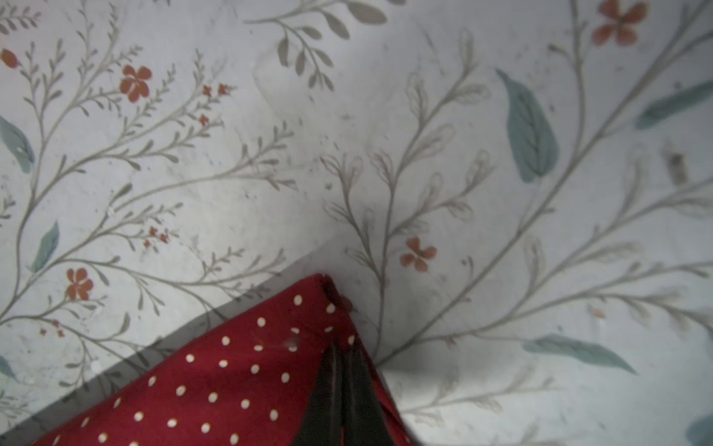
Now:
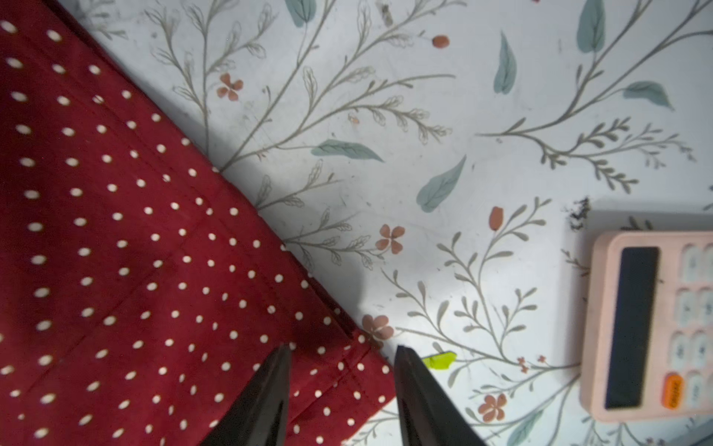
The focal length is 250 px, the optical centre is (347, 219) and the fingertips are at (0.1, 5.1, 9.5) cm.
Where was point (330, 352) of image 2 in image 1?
out of view
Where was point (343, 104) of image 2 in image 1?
[583, 290]
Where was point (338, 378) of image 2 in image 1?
out of view
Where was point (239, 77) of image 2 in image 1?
[432, 243]
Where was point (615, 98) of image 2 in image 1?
out of view
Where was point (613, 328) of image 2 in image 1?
out of view
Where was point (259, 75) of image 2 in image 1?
[461, 242]
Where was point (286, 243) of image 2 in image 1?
out of view
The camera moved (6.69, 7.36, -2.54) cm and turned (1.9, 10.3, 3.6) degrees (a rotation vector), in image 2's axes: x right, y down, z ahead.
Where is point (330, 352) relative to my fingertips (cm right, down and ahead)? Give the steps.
Match in image 1: out of view, so can't triangulate
Depth by eye ≈ 12.7 cm
Right of the camera ≈ -0.9 cm
Down from the camera ≈ 6.3 cm
Offset = (right, down, depth) − fingertips = (-0.9, 6.3, 12.7) − (0.1, 5.1, 9.5) = (-1.0, 1.2, 3.2) cm
Between the fingers? no
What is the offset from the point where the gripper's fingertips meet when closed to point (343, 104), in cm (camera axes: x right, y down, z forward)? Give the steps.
Match in image 1: (583, 290)
Lens distortion: small
Corrected for the turn = (583, 290) rotated by (-1.9, -10.3, -3.6) degrees = (515, 277)
Shift in y = 277 − 104 = 173 px
Pixels from centre = 277 − 219 = 58 px
Depth = (focal length × move down − pixels from centre × move ahead) / shift = (250 × 7.36 − 58 × (-2.54)) / 173 = (1840 − (-147.32)) / 173 = 1987.32 / 173 = 11.5 cm
Right of the camera ≈ -0.2 cm
Down from the camera ≈ -4.9 cm
Offset = (right, down, depth) − fingertips = (-0.2, -4.9, 11.5) − (0.1, 5.1, 9.5) = (-0.3, -10.0, 2.0) cm
Between the fingers? no
